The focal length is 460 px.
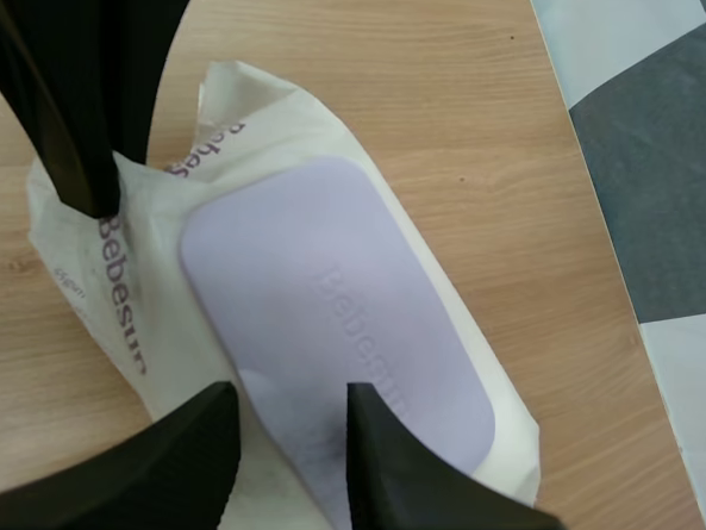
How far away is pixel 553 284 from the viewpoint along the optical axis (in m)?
0.280

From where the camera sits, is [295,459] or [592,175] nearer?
[295,459]

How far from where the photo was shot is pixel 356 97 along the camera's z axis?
261 mm

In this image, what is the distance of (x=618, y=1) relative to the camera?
0.290 meters

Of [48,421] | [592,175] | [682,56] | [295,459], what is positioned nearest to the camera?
[295,459]

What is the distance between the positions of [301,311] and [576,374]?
206 millimetres

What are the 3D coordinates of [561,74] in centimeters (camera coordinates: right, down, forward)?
(14.8, -13.5, 33.0)

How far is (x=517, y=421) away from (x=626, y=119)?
0.755 feet

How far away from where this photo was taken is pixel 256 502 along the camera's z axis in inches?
4.97

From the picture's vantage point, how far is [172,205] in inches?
4.99

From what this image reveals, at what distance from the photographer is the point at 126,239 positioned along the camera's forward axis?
0.131 m

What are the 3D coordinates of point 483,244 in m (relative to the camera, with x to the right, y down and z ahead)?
(0.076, -0.012, 0.268)

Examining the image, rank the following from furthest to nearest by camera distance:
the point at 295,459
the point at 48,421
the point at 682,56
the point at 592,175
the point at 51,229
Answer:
the point at 592,175
the point at 682,56
the point at 48,421
the point at 51,229
the point at 295,459

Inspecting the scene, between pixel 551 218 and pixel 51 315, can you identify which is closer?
pixel 51 315

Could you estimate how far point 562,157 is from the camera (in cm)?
31.2

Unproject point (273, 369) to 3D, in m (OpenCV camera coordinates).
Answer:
(-0.022, 0.029, 0.126)

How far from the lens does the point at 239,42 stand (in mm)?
243

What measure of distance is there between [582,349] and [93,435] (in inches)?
10.20

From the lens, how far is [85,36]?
10.4cm

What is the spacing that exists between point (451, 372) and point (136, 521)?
11.1 cm

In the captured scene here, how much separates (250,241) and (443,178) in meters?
0.166

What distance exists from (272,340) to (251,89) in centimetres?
10.2

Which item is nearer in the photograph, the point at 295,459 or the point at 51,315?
the point at 295,459
